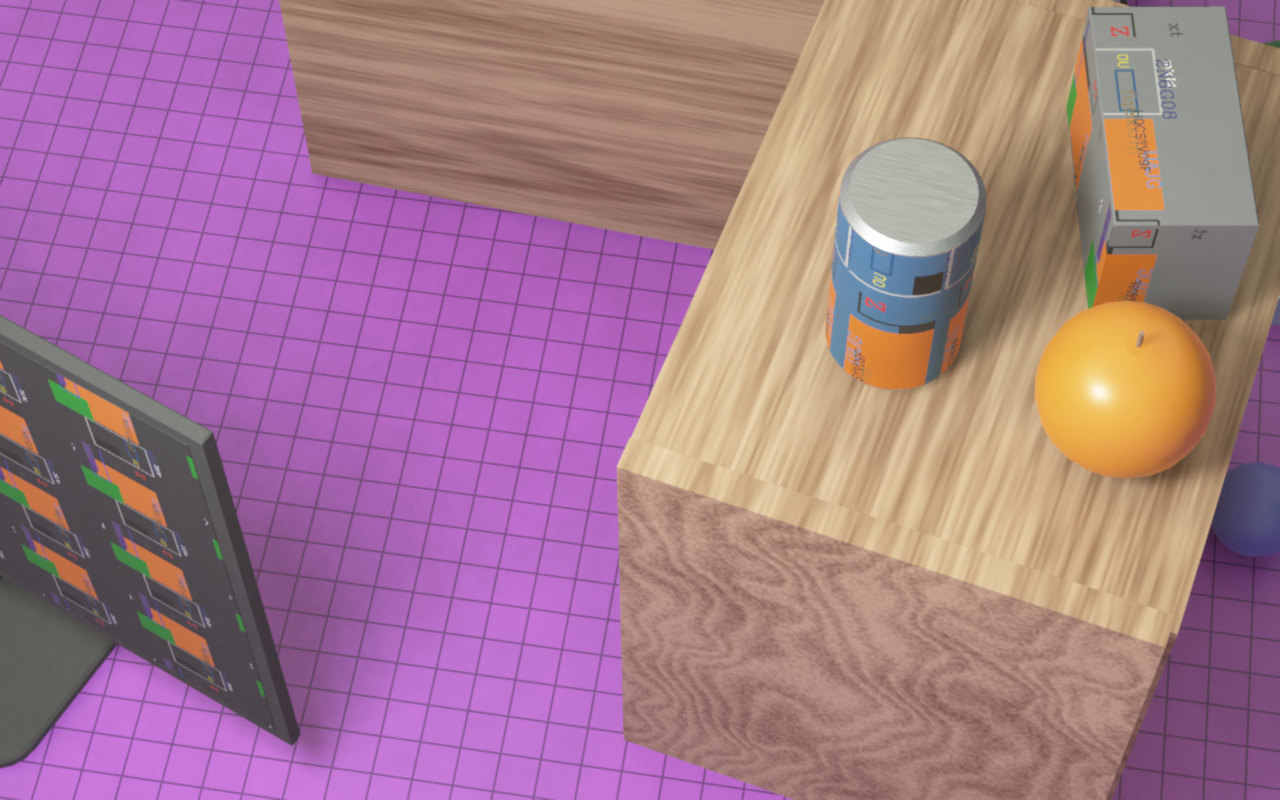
Query: Between the ball at pixel 1249,510 and the box at pixel 1161,160, what's closest to the camera?
Options: the ball | the box
Result: the box
Query: Give the 3D distance separating the ball at pixel 1249,510 and point 392,129.
Options: 0.4 ft | 1.1 ft | 1.9 ft | 0.7 ft
Result: 1.9 ft
Query: Could you work out the distance between the can at pixel 903,262 and the box at pixel 1161,160?
Options: 0.3 ft | 0.5 ft
Result: 0.5 ft
